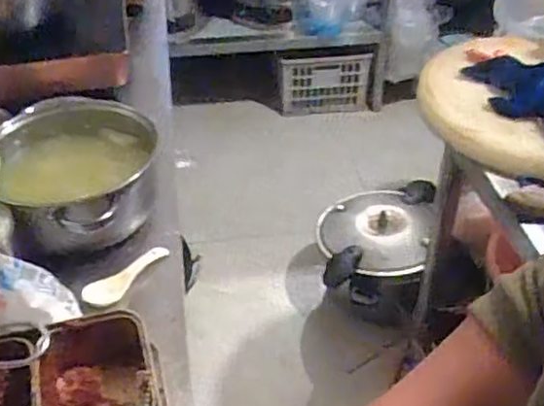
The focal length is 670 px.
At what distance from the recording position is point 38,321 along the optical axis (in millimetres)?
697

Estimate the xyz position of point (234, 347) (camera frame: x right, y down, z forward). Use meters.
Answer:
(-0.094, 0.355, 1.655)

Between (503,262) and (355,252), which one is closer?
(503,262)

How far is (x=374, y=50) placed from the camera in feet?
8.16

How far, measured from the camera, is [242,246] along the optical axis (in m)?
2.01

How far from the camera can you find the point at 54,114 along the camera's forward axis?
3.039 ft

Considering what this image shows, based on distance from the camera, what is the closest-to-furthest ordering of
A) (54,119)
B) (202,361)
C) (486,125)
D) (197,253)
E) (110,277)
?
1. (110,277)
2. (54,119)
3. (486,125)
4. (202,361)
5. (197,253)

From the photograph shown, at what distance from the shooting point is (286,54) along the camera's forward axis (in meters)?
2.47

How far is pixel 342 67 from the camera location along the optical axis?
99.91 inches

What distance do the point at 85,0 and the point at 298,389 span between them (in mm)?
1025

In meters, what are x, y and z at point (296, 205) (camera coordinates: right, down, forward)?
(0.080, 0.008, 2.199)

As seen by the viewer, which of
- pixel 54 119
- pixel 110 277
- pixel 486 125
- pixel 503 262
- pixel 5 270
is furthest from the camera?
pixel 503 262

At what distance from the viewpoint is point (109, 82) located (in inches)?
45.60

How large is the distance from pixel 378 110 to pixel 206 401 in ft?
4.87

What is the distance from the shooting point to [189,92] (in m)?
2.40

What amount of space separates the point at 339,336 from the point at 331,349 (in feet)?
0.12

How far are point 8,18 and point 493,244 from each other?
3.541 feet

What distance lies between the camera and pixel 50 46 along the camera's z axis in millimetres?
1224

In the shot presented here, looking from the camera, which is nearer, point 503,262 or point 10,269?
point 10,269

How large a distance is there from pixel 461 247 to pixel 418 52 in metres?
1.19

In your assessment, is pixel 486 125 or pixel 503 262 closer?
pixel 486 125

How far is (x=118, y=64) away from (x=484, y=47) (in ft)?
2.14

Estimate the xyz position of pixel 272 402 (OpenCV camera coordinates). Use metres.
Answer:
(0.000, 0.471, 1.592)
